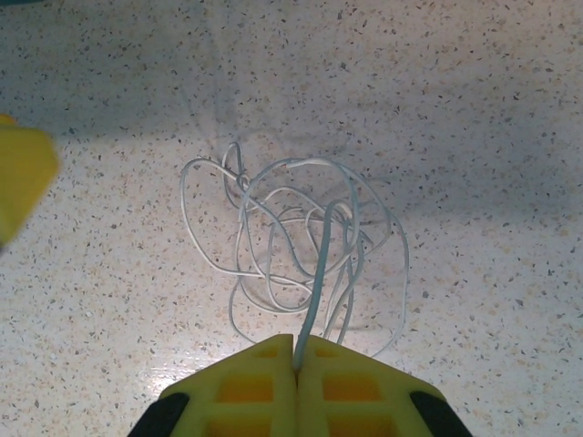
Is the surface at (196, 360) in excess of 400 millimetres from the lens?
No
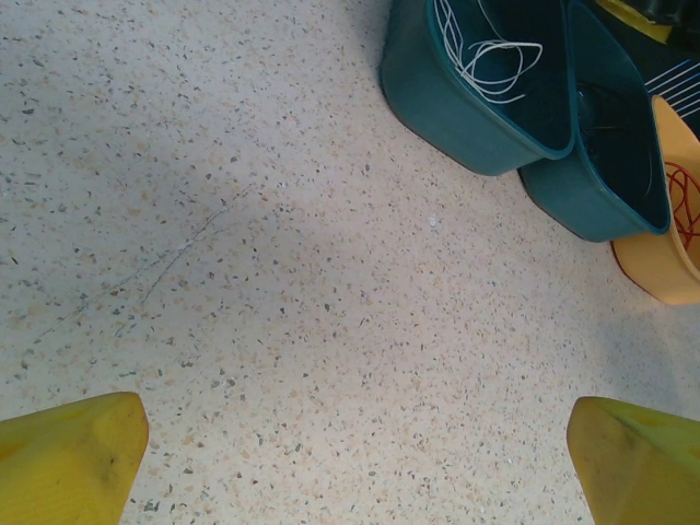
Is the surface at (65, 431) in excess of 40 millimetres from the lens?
Yes
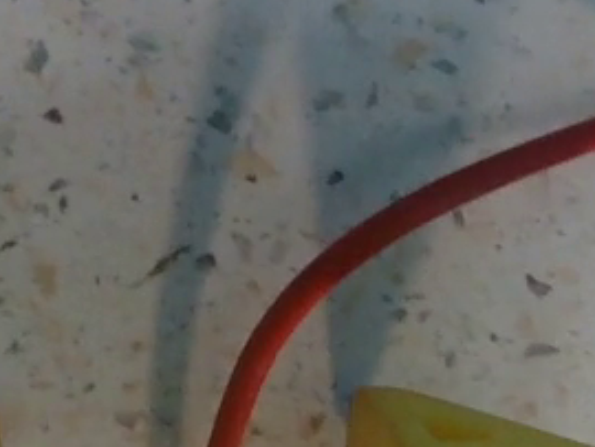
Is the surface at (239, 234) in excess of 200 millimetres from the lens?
No
